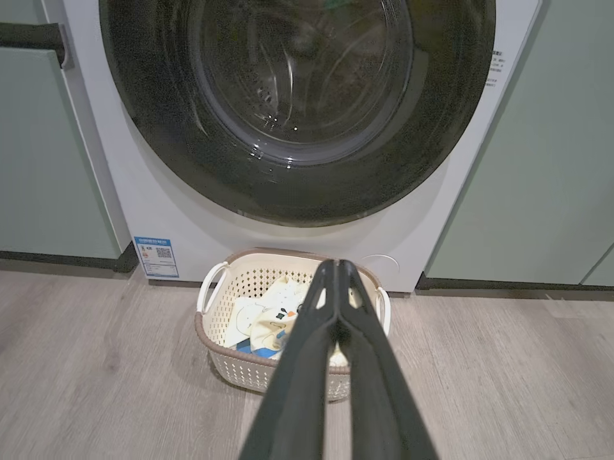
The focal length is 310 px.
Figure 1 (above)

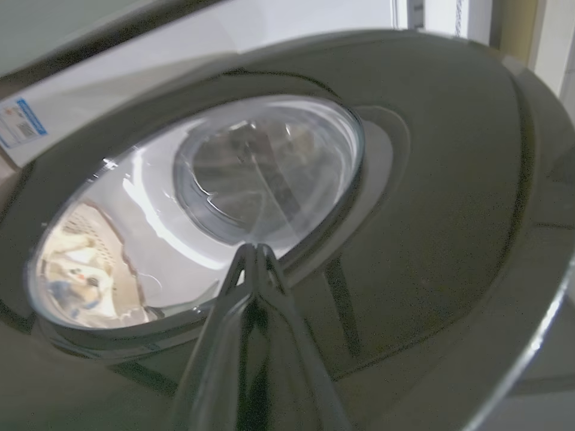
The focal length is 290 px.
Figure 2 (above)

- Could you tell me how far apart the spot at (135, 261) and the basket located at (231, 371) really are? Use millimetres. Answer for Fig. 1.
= 408
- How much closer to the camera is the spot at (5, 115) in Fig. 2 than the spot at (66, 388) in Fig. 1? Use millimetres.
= 131
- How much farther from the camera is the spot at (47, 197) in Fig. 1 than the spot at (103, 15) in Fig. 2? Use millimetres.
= 220
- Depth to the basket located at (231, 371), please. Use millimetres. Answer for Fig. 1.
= 500
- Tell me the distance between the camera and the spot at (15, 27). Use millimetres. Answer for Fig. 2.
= 350
